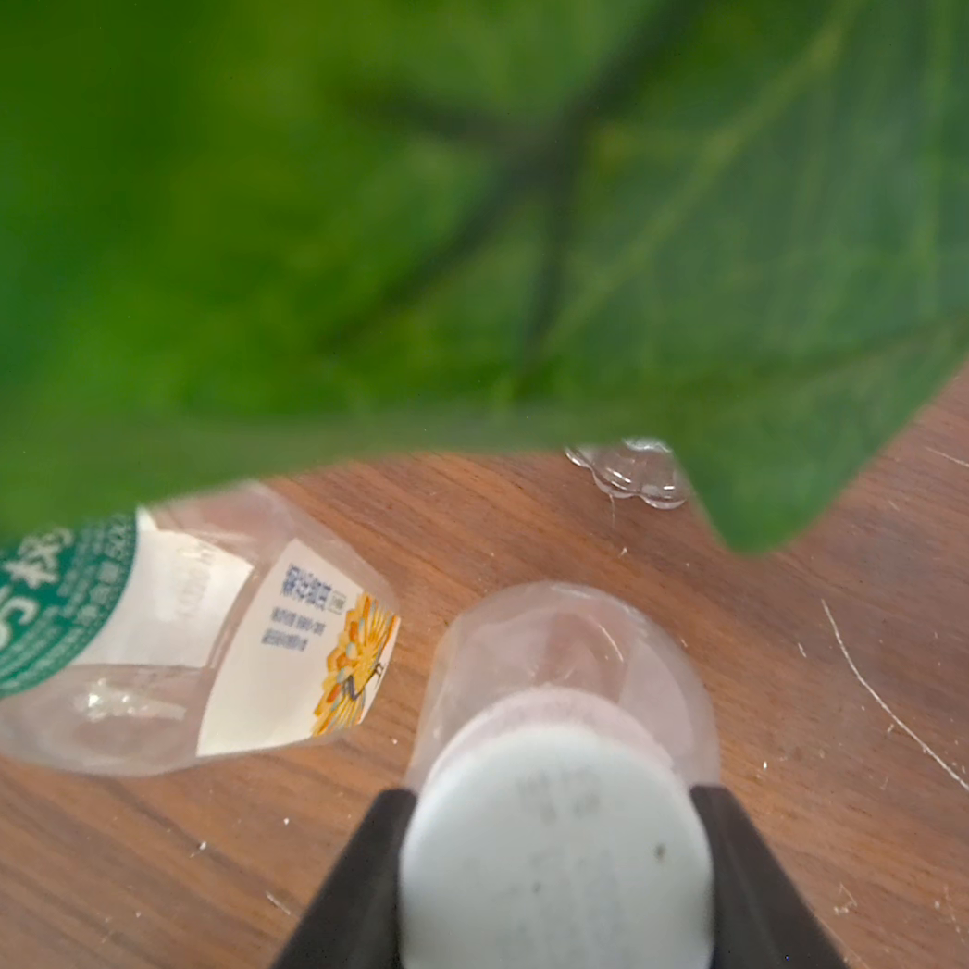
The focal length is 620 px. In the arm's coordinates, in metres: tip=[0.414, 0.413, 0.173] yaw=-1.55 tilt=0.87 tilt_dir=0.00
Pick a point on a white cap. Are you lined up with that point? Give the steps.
White cap: at (553, 869)
Going straight down, the gripper lands at: (531, 823)
Gap right in the image ≈ 0.002 m
Gap up in the image ≈ -0.002 m
Image right, in the arm's axes = (cos(yaw), sin(yaw)) = (cos(-1.55), sin(-1.55)) = (0.021, -1.000)
Image up, in the arm's axes = (-sin(yaw), cos(yaw)) = (1.000, 0.021)
Move = gap right · image right + gap up · image up = 0.002 · (0.021, -1.000) + (-0.002) · (1.000, 0.021) = (-0.002, -0.002) m
Goal = tip + move = (0.414, 0.413) + (-0.002, -0.002) = (0.412, 0.411) m
Length of the move = √((-0.002)² + (-0.002)²) = 0.003 m
Lined up (within 0.02 m)? 0.003 < 0.02, so yes
